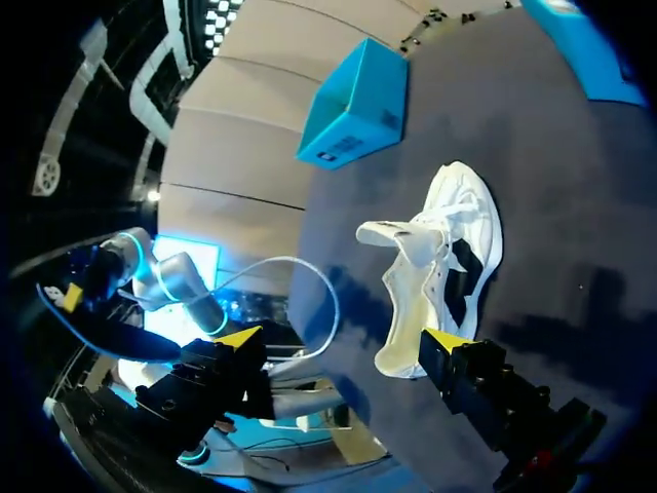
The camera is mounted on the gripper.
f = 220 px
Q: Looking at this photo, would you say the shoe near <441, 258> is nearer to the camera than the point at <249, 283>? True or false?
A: true
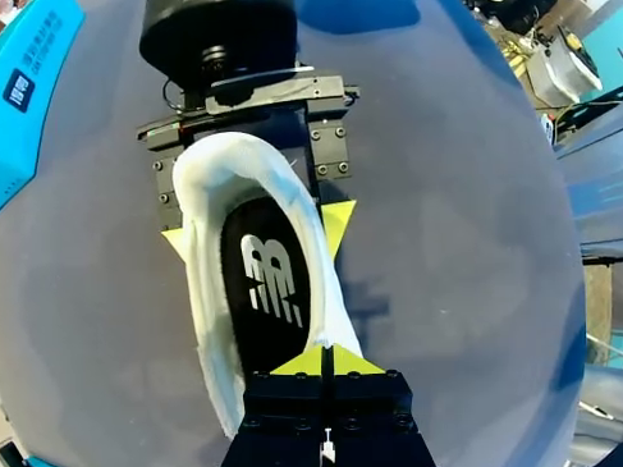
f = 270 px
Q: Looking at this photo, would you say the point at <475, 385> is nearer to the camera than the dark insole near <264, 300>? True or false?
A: false
